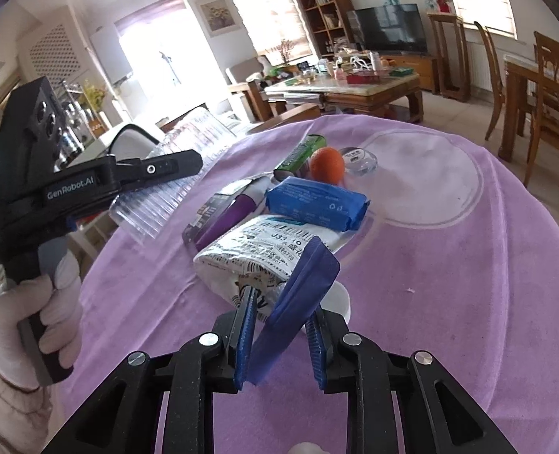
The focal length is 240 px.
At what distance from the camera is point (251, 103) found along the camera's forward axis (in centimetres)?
272.5

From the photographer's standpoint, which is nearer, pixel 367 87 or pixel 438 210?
pixel 438 210

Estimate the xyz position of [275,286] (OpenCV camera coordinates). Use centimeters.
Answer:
(-0.2, 3.1, 12.3)

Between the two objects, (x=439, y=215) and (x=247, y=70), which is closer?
(x=439, y=215)

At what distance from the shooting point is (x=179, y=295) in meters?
0.20

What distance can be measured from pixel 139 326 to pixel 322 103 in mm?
1909

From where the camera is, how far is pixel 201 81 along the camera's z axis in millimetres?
2811

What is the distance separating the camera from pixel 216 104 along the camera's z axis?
3083mm

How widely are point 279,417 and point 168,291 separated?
0.16 m

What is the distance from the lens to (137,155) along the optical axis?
74.9 centimetres

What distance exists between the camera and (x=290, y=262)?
0.436ft

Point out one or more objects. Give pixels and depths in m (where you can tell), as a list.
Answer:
- small clear round container (358, 158)
- blue packet (317, 206): 0.177 m
- white printed bag (260, 258): 0.133 m
- purple package (225, 216): 0.221 m
- green can (300, 156): 0.269 m
- dark blue wrapper (294, 312): 0.094 m

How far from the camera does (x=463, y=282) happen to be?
0.13 meters

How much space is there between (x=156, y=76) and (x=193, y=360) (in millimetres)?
3580

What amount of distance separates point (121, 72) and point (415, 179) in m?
3.24

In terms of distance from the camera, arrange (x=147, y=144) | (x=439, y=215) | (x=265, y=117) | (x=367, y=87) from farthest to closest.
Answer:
(x=265, y=117) > (x=367, y=87) > (x=147, y=144) > (x=439, y=215)

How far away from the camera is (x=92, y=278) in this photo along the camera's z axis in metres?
0.28

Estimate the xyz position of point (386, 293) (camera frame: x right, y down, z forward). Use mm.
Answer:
(73, 44, 146)
